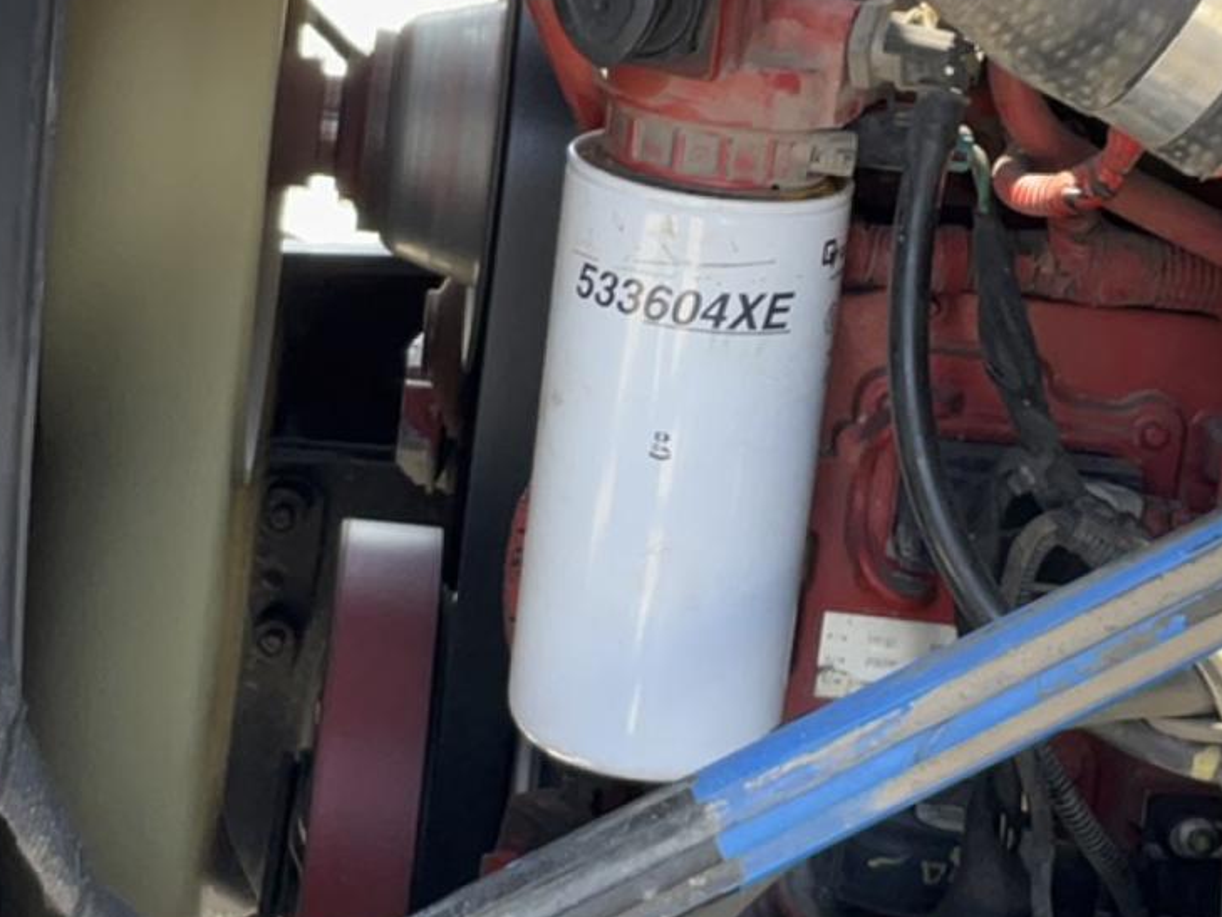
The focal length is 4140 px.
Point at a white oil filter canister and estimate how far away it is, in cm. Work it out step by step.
Position in the image: (669, 466)
Edge pixels: (629, 775), (703, 191)
Size in the image = √((703 − 629)² + (775 − 191)²) = 589 px
Actual size ≈ 18.9 cm
Distance from the camera = focal length × actual size ÷ size in the image = 4140 × 18.9 ÷ 589 = 132.8 cm
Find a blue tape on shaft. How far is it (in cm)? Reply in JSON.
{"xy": [931, 708], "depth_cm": 120.3}
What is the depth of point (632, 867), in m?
1.193
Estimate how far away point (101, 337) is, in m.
1.332
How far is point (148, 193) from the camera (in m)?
1.321
